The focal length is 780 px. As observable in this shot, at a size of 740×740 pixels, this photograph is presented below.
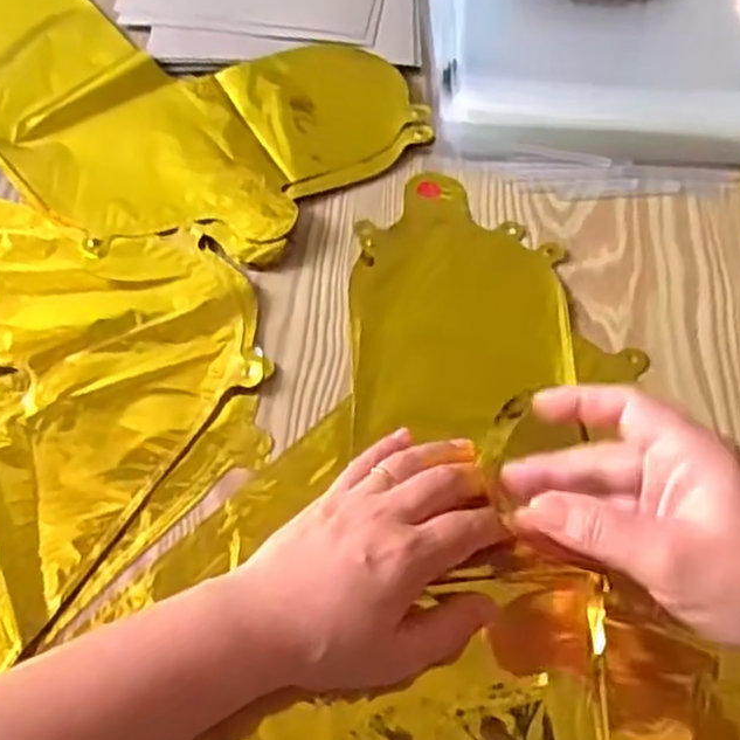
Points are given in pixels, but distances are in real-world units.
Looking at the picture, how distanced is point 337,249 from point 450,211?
0.263 ft

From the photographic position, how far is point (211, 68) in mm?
568

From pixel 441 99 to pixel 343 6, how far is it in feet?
0.43

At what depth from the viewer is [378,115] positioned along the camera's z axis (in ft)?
1.77

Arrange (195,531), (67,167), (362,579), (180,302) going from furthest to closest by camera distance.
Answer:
(67,167), (180,302), (195,531), (362,579)

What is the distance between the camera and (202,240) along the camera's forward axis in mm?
477

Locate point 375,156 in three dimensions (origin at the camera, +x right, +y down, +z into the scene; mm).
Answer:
(3, -144, 522)

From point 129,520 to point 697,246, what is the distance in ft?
1.24

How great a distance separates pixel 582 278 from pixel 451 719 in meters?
0.27

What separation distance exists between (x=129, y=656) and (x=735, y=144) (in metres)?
0.48

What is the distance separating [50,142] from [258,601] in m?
0.36

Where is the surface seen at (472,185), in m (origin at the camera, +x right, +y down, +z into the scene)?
(0.067, -0.122, 0.515)

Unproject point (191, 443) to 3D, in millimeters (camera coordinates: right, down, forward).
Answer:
(-96, 39, 413)

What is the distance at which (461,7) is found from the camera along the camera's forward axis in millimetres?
583

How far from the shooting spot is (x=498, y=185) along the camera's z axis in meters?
0.52

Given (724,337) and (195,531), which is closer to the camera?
(195,531)

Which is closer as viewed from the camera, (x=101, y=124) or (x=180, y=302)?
(x=180, y=302)

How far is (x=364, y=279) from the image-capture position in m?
0.47

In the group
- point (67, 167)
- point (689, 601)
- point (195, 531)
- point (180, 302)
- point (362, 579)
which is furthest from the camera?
point (67, 167)

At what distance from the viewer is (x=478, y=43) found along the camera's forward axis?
1.868ft

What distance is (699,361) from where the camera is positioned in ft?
1.49

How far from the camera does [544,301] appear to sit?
1.530ft

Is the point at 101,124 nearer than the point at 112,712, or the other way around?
the point at 112,712
